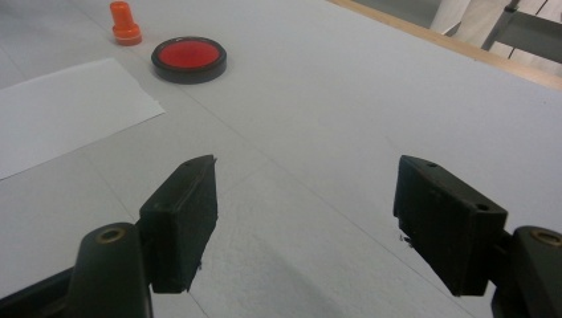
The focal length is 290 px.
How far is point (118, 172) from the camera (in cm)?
18.5
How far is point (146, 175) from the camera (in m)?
0.19
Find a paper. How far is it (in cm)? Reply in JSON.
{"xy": [60, 110], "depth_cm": 22.1}
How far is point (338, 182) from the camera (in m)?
0.19
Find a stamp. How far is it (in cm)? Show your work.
Position in the image: (123, 23)
Edges: (112, 26), (133, 20)
Size in the image = √((133 - 112)² + (26 - 20)²) = 22 px
Real size ≈ 2.1 cm
Distance = focal length × real size / size in the image = 290 × 2.1 / 22 = 27.7 cm
